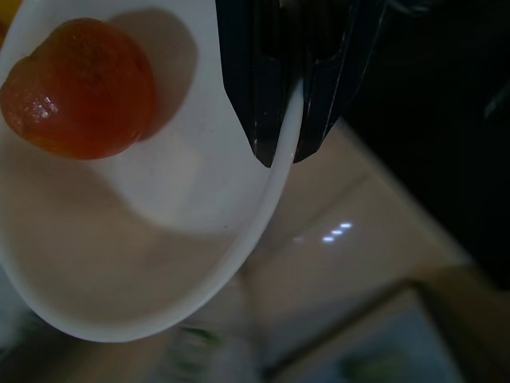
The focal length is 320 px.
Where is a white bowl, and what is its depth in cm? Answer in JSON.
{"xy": [119, 255], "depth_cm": 13.6}
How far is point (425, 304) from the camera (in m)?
0.568
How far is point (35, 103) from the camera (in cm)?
11.1
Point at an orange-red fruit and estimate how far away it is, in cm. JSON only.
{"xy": [79, 88], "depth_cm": 11.2}
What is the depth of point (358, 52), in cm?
6.5
